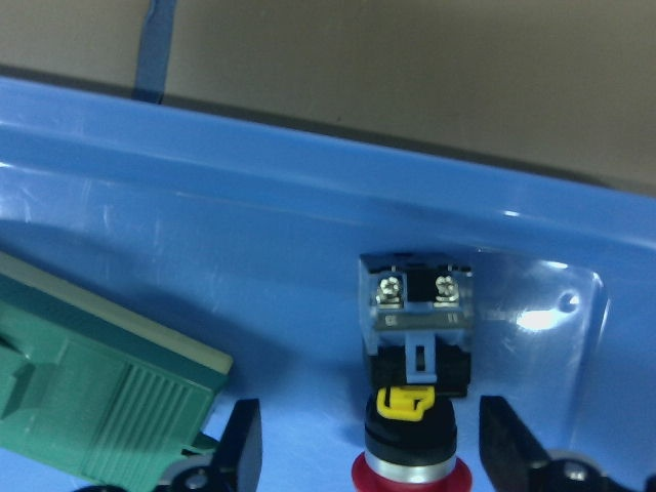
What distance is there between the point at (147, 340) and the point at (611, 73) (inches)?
Around 6.9 inches, point to point.

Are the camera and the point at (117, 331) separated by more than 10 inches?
No

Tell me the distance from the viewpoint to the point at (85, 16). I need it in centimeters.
The camera is 15.0 centimeters from the point at (85, 16).

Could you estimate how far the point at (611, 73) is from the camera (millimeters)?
It's 154 millimeters away.

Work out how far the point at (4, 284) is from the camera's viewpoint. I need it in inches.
Roughly 5.8 inches from the viewpoint.

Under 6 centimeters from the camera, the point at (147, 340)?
No

